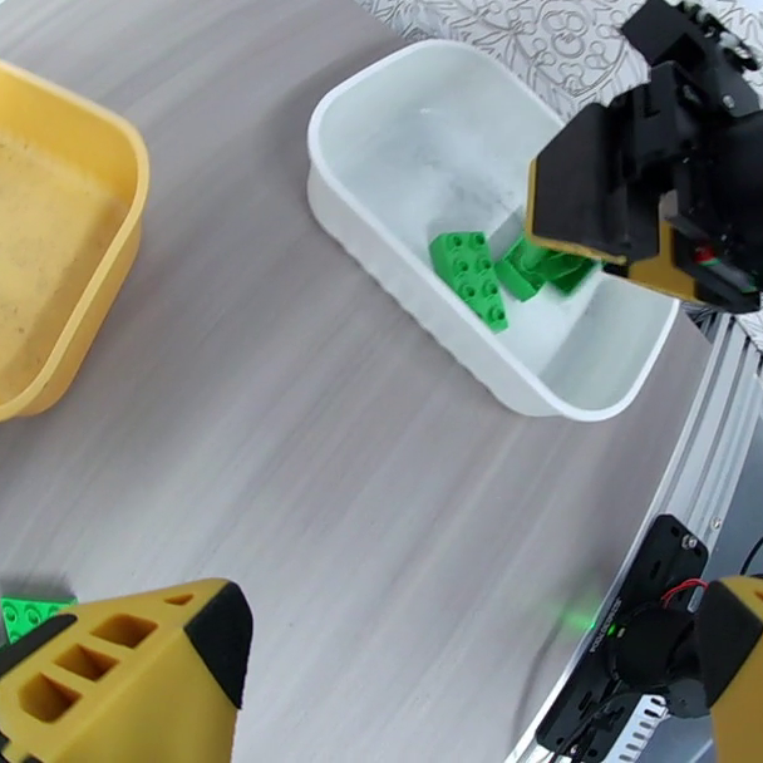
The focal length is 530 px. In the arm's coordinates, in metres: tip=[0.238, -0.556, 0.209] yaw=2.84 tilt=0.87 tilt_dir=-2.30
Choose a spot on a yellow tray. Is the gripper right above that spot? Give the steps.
Yellow tray: at (40, 171)
Going straight down, the gripper lands at: (296, 556)
Offset right in the image ≈ -0.192 m
Offset up in the image ≈ 0.195 m
Image right, in the arm's axes = (cos(yaw), sin(yaw)) = (cos(2.84), sin(2.84)) = (-0.955, 0.297)
Image up, in the arm's axes = (-sin(yaw), cos(yaw)) = (-0.297, -0.955)
Move = offset right × image right + offset up × image up = -0.192 × (-0.955, 0.297) + 0.195 × (-0.297, -0.955) = (0.125, -0.243) m
New position = tip + move = (0.238, -0.556) + (0.125, -0.243) = (0.363, -0.799) m
Distance to move = √(0.125² + (-0.243)²) = 0.273 m
Lined up (within 0.02 m)? 0.273 ≥ 0.02, so no
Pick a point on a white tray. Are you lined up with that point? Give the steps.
White tray: at (424, 144)
Going straight down, the gripper lands at: (296, 556)
Offset right in the image ≈ 0.063 m
Offset up in the image ≈ 0.274 m
Image right, in the arm's axes = (cos(yaw), sin(yaw)) = (cos(2.84), sin(2.84)) = (-0.955, 0.297)
Image up, in the arm's axes = (-sin(yaw), cos(yaw)) = (-0.297, -0.955)
Move = offset right × image right + offset up × image up = 0.063 × (-0.955, 0.297) + 0.274 × (-0.297, -0.955) = (-0.142, -0.243) m
New position = tip + move = (0.238, -0.556) + (-0.142, -0.243) = (0.096, -0.799) m
Distance to move = √((-0.142)² + (-0.243)²) = 0.281 m
Lined up (within 0.02 m)? 0.281 ≥ 0.02, so no
